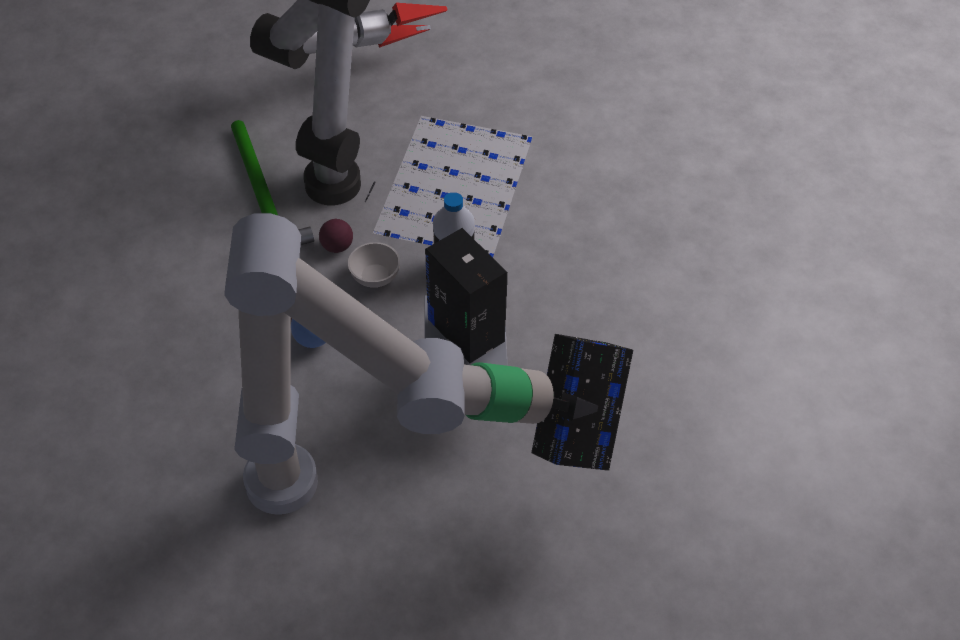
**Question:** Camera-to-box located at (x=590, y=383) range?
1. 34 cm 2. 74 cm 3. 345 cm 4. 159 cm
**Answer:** 4

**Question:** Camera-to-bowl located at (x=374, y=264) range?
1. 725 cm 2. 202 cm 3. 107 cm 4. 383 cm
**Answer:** 2

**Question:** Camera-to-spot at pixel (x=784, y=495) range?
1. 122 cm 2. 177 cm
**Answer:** 2

